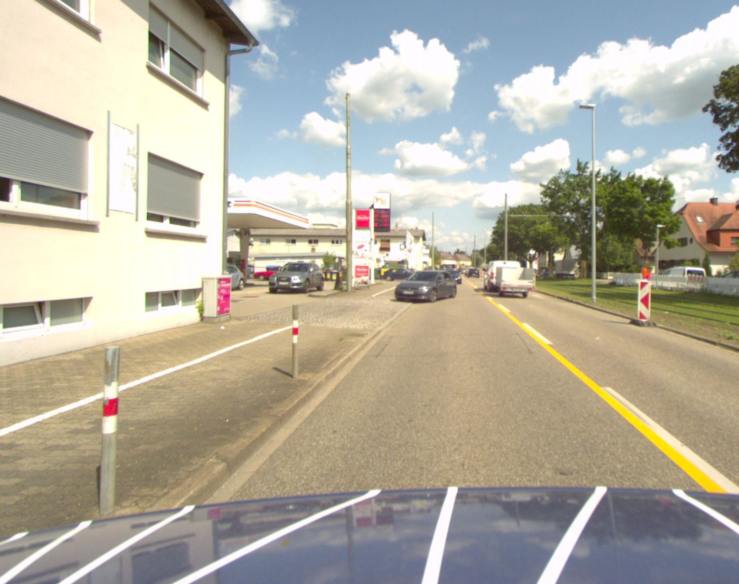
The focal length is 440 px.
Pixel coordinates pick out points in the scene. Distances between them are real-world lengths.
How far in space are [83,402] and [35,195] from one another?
19.4 ft

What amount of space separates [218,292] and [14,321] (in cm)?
427

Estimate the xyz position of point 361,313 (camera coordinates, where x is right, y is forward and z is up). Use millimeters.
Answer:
(-93, 15530, -726)

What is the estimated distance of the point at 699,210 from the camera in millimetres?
47656

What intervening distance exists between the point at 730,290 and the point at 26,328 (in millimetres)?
26939

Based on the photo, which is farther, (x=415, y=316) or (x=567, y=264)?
(x=567, y=264)

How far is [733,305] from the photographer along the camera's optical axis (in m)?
16.6

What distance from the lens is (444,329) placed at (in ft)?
37.6

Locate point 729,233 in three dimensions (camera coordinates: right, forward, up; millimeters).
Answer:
(41204, 42880, 6561)

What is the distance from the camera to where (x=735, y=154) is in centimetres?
1886

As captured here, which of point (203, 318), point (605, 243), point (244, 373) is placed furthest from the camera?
point (605, 243)

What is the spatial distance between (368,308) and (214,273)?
6.55 meters

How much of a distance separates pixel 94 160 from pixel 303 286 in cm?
1523

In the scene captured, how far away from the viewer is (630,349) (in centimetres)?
772

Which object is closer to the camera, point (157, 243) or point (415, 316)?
point (157, 243)

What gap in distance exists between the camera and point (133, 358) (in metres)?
8.13

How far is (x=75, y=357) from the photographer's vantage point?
8068mm

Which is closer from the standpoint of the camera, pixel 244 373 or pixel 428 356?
pixel 244 373

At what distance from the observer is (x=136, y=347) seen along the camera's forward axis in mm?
9105

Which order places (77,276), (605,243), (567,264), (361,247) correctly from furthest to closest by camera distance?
(605,243)
(567,264)
(361,247)
(77,276)

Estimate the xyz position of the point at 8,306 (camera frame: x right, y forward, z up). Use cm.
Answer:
(-468, 700, -16)

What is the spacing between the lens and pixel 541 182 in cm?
4874

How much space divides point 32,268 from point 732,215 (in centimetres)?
6040
